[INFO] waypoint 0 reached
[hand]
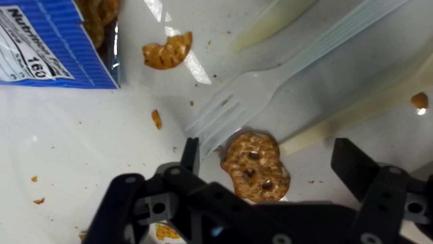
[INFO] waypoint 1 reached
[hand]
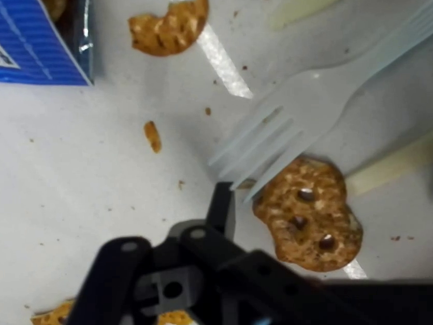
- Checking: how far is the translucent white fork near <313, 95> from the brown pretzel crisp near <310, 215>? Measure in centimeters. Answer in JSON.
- {"estimate_cm": 5}
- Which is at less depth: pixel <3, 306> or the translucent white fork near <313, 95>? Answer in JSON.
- {"estimate": "translucent white fork near <313, 95>"}
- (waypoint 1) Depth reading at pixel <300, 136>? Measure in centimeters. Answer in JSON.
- {"estimate_cm": 16}
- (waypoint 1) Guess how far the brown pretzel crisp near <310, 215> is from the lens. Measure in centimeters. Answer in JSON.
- {"estimate_cm": 17}
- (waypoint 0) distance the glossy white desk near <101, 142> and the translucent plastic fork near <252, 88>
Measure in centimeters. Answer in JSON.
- {"estimate_cm": 11}
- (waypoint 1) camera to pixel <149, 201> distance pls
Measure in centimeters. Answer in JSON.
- {"estimate_cm": 18}
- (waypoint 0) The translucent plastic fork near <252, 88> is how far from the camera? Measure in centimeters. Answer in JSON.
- {"estimate_cm": 16}
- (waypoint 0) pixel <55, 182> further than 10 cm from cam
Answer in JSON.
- {"estimate": true}
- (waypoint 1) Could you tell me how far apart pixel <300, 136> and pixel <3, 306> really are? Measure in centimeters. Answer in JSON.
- {"estimate_cm": 18}
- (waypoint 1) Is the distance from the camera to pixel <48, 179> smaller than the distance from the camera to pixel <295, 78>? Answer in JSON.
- {"estimate": false}
